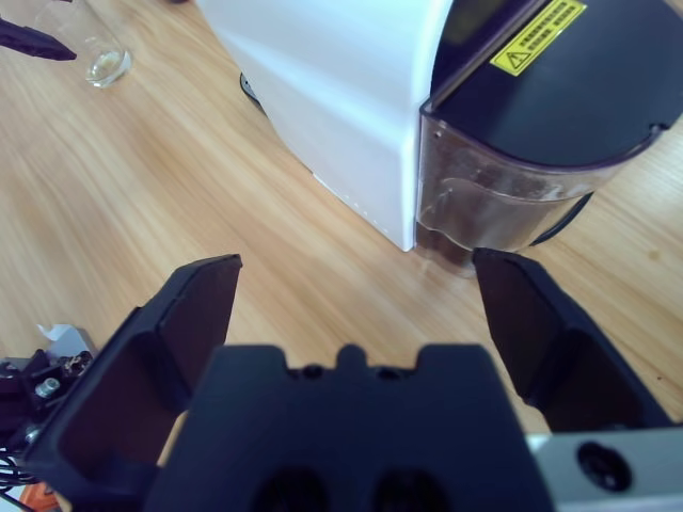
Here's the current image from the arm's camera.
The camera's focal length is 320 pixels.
Checking the point at (310,78) against the yellow warning label at (538,33), the farther from the camera turns out to be the point at (310,78).
Checking the point at (244,82) against the point at (379,79), the farther from the camera turns out to be the point at (244,82).
Checking the point at (474,292) against the point at (314,30), the farther from the camera turns out to be the point at (474,292).
Along the camera's viewing axis, the point at (49,225) is 36.6 cm out.
A string stretched from the yellow warning label at (538,33) to the point at (49,225) would measure 49.4 cm.
distance from the point at (244,82) to the point at (314,30) is roughly 25.2 cm
The point at (148,95) sits 39.6 cm from the camera.
Straight-line distance, the point at (148,95) to the point at (474,292): 45.0 cm.
